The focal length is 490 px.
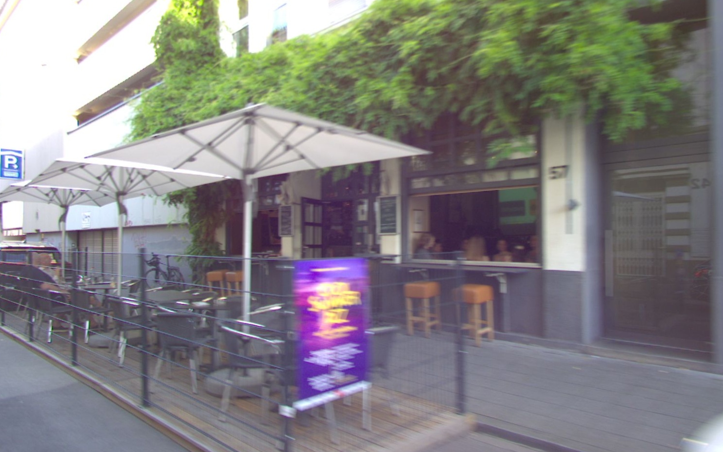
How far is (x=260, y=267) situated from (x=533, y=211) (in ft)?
31.8

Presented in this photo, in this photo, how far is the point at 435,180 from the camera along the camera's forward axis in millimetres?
7527

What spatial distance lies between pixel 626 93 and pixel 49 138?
2389 cm

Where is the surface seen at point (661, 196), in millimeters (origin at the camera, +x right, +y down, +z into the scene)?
(3509, -331, 5724)

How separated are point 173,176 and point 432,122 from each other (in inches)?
155

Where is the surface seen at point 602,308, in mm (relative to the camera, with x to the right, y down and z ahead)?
(3004, 997, 6080)

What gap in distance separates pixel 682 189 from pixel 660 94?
1.08 metres

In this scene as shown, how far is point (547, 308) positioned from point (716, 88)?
118 inches

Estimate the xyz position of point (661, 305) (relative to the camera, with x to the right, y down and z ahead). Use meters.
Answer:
(3.49, 0.90, 5.68)

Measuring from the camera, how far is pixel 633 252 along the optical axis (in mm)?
5948

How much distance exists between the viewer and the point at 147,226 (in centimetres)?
1456

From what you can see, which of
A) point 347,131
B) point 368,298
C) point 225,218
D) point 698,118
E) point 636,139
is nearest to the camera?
point 347,131

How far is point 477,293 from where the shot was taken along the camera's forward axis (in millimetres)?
6138

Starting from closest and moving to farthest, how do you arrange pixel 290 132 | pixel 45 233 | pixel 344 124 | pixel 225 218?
pixel 344 124
pixel 290 132
pixel 225 218
pixel 45 233

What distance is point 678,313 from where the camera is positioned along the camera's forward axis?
5.57 meters

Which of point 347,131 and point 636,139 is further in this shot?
point 636,139

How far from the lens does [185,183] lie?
740 cm

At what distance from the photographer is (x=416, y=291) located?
681 cm

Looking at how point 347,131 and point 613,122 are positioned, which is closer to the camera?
point 347,131

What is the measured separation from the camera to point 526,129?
226 inches

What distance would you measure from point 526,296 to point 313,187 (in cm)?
524

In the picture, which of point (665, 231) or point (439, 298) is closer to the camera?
point (665, 231)

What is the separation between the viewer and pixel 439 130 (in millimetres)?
7330
